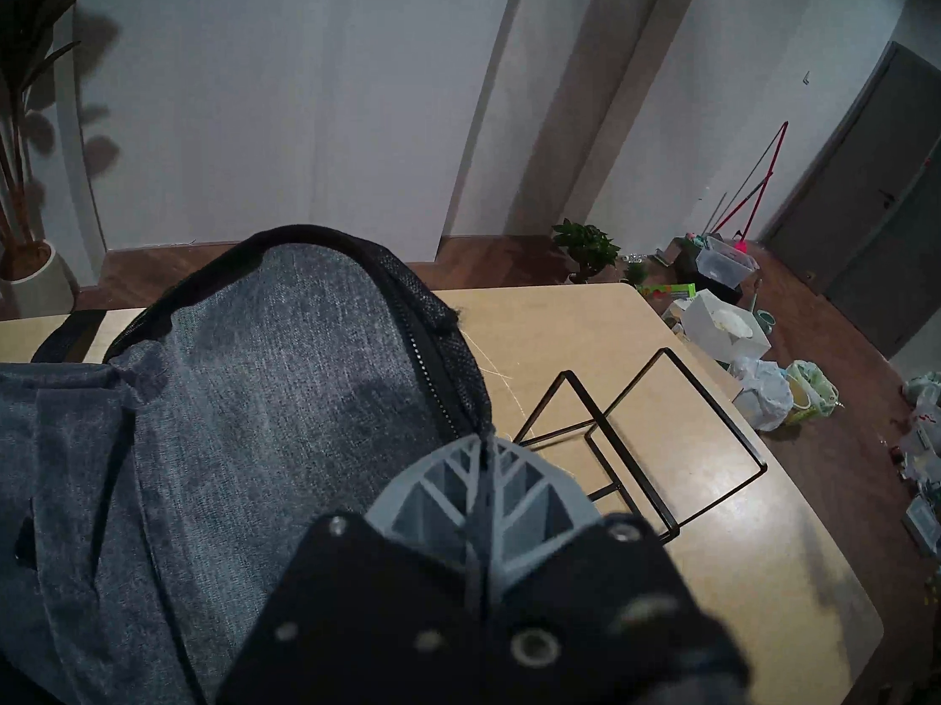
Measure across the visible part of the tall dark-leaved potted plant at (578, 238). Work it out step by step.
Actual size ≈ 31.0 cm
Endpoints: (565, 218), (600, 271)
Apparent size = √((600 - 565)² + (271 - 218)²) = 64 px
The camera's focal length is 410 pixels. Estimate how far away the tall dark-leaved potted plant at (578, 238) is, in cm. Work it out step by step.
Depth = focal length × actual size / apparent size = 410 × 31.0 / 64 = 198.6 cm
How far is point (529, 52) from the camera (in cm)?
152.0
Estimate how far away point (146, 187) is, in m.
1.234
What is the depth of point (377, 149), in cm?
136.7
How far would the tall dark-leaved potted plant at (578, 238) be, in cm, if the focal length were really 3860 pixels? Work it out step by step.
Depth = focal length × actual size / apparent size = 3860 × 31.0 / 64 = 1869.7 cm
